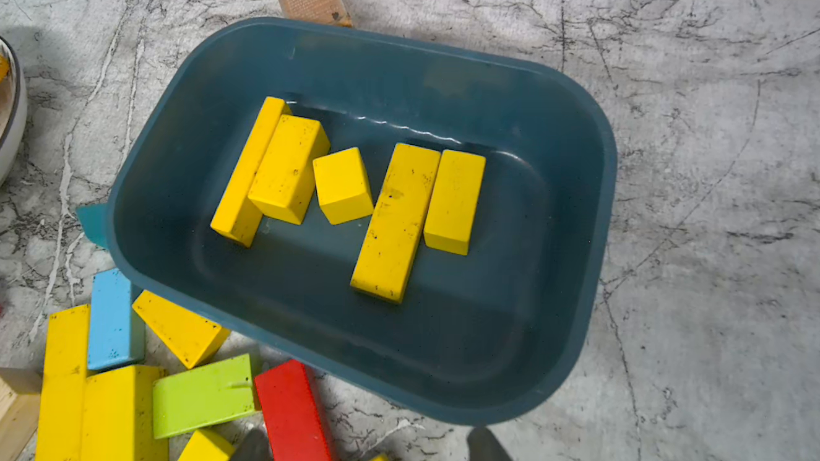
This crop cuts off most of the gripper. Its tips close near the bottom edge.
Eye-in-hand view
What is the distance that the fingertips are from the yellow block at pixel 397,221 (inches)? Format: JSON
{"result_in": 6.3}
Sideways, where's the teal bin at pixel 467,352 compared to the fingertips (inches)? Format: JSON Positive means right.
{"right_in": 2.1}
Report the distance the teal bin at pixel 467,352 lies ahead of the fingertips along the gripper's heading. I need it in inches. Format: JSON
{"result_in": 4.4}
